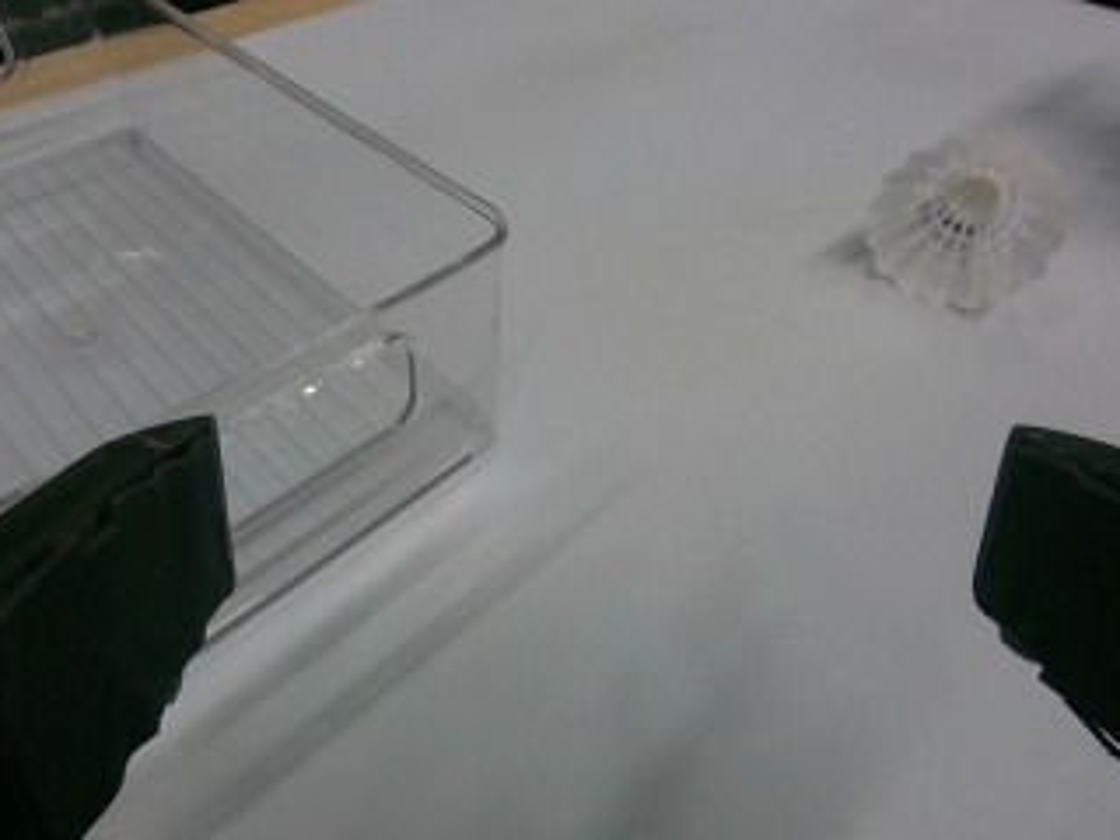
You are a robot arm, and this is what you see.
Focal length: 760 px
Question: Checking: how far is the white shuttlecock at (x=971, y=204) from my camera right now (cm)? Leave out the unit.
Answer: 27.7

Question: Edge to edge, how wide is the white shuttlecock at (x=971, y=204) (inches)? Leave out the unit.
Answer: 2.5

